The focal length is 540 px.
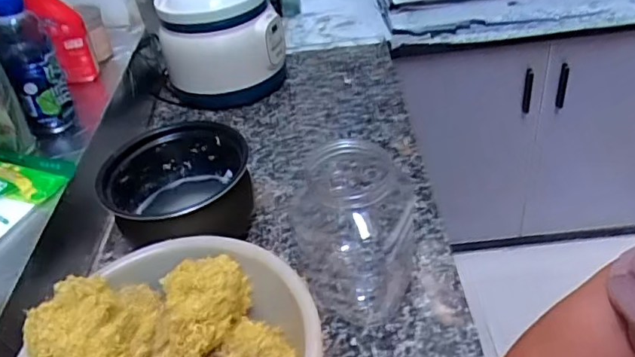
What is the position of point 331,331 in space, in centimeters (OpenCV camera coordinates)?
(1.7, 17.6, 63.7)

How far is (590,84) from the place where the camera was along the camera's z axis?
1.245 meters

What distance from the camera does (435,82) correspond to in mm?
1187

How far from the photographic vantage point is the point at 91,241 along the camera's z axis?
78.6cm

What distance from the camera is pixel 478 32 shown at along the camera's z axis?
1184mm

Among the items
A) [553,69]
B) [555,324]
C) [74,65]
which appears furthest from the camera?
[553,69]

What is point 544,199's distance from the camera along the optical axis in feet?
4.830

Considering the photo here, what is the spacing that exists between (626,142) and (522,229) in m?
0.362

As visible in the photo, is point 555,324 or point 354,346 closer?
point 555,324

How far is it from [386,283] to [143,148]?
0.379m

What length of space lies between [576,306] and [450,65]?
2.965 ft

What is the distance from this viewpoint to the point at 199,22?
36.14 inches

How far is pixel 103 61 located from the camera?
963 mm

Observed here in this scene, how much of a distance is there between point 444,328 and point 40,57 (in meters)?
0.632

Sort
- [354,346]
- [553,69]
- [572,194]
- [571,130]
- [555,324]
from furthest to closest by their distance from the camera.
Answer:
[572,194] → [571,130] → [553,69] → [354,346] → [555,324]

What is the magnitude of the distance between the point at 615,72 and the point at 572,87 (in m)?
0.105

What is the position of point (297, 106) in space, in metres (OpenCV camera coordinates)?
(-0.037, -0.139, 1.016)

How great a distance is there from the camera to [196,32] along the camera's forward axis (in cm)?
93.6

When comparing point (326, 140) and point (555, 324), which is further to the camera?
point (326, 140)

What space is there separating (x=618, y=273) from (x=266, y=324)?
0.392 m

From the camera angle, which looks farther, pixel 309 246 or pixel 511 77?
pixel 511 77

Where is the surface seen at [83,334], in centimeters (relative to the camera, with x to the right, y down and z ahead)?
(-21.3, 14.1, 50.0)

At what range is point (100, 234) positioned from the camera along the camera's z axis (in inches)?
31.64
